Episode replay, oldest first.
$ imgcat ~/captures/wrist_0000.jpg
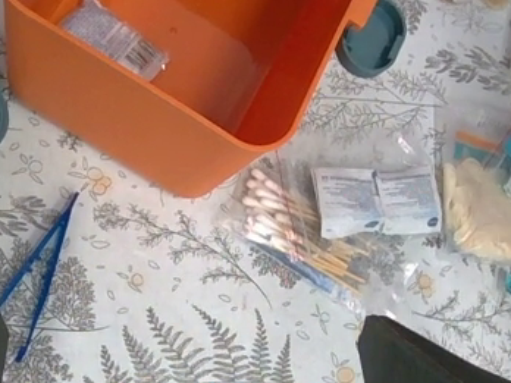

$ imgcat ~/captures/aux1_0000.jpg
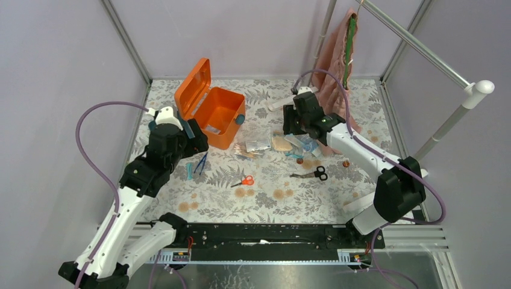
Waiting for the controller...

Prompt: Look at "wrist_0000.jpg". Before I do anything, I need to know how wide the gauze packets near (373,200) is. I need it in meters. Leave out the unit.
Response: 0.045

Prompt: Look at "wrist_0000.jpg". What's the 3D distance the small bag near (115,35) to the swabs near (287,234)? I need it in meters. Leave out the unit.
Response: 0.170

